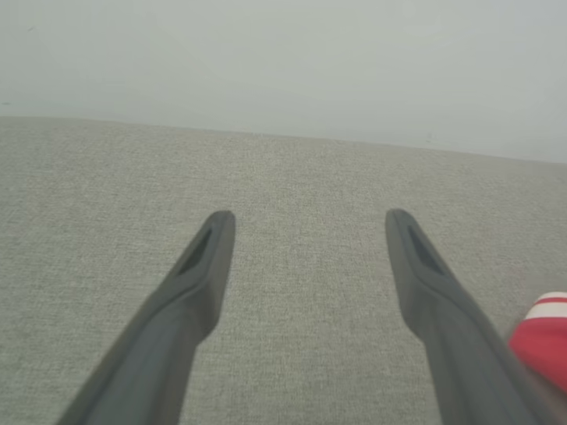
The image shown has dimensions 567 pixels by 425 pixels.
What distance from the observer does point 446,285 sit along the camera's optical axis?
0.247 feet

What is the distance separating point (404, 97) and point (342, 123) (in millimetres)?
99

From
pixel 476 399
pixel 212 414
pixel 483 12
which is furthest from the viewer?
pixel 483 12

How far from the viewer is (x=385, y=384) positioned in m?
0.194

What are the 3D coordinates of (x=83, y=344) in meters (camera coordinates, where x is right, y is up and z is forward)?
(-0.100, -0.066, 0.203)

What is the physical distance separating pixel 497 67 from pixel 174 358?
602mm

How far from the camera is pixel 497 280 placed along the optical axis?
0.252 metres

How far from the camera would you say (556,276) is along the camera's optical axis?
0.850ft

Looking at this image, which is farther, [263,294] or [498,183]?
[498,183]

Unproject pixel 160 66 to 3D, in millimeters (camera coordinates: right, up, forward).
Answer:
(-167, 198, 524)

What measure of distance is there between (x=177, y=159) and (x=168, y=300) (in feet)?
0.959

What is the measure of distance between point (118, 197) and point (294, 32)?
330 mm

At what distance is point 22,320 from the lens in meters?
0.211

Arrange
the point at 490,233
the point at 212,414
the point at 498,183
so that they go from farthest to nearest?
the point at 498,183 > the point at 490,233 > the point at 212,414

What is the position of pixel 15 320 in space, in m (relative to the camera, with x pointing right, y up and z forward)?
(-0.139, -0.056, 0.211)

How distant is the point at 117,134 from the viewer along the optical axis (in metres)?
0.391

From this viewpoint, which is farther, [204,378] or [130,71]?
[130,71]

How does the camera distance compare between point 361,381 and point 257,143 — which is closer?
point 361,381

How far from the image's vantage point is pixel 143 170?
0.331 m

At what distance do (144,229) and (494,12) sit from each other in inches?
20.10

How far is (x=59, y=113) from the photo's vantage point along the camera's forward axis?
0.566m

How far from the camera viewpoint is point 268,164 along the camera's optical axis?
36.1 cm

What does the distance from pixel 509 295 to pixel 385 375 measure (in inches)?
4.41
